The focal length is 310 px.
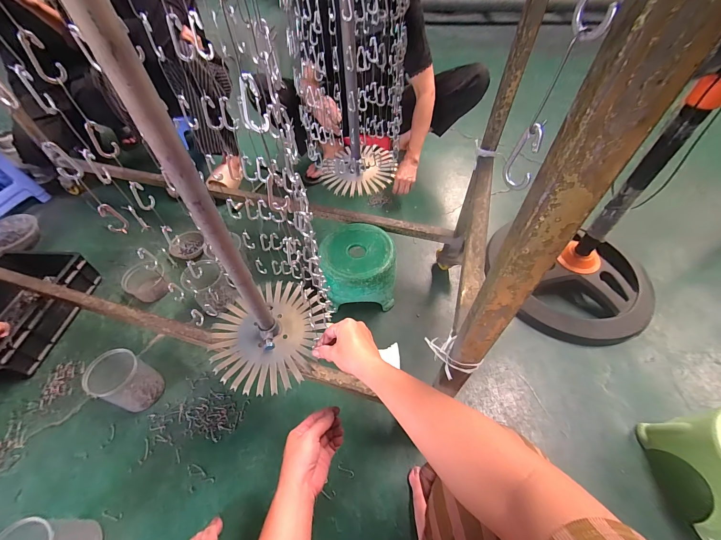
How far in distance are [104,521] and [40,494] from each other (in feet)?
0.527

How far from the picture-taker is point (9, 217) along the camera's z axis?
3.670 feet

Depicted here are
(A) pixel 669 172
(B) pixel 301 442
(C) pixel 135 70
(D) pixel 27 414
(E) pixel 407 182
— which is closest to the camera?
(C) pixel 135 70

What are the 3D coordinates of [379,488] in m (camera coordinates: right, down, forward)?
(0.040, 0.459, 0.655)

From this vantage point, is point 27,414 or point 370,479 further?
point 27,414

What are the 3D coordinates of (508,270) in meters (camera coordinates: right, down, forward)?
(0.111, 0.000, 0.235)

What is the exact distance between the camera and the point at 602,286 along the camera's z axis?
87.7 cm

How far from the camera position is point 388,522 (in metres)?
0.616

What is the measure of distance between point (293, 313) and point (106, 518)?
1.879 feet

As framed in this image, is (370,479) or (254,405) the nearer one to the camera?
(370,479)

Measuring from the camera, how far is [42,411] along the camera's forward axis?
2.464 feet

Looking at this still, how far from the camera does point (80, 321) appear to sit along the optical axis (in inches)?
35.44

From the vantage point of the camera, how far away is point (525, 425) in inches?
28.35

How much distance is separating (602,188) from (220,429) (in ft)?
2.727

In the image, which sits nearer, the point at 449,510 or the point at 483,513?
the point at 483,513

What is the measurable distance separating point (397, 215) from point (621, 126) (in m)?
1.011

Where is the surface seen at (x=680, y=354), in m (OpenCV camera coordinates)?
(0.819, 0.216, 0.799)

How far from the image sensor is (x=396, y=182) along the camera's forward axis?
43.47 inches

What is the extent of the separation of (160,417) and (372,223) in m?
0.726

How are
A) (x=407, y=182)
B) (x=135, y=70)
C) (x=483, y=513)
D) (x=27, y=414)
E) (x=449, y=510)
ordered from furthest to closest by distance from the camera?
(x=407, y=182), (x=27, y=414), (x=449, y=510), (x=483, y=513), (x=135, y=70)

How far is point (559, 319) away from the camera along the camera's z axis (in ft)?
2.809

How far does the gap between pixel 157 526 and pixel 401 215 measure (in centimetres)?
104.7

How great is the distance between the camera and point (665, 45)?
0.389ft
